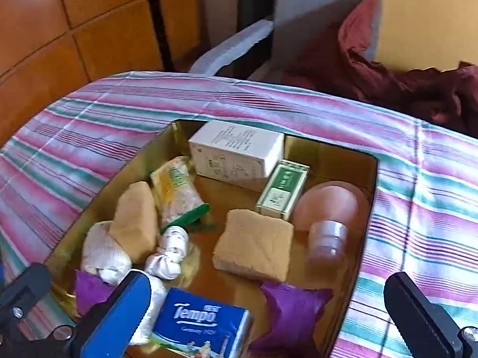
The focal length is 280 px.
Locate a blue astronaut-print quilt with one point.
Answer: There isn't a blue astronaut-print quilt in this view.
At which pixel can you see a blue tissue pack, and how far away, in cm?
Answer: (203, 328), 19 cm
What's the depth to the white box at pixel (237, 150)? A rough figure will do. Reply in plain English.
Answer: Close to 29 cm.
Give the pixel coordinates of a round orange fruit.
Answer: I can't tell, because I don't see any round orange fruit.
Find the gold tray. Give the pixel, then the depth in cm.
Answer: (369, 201), 25 cm
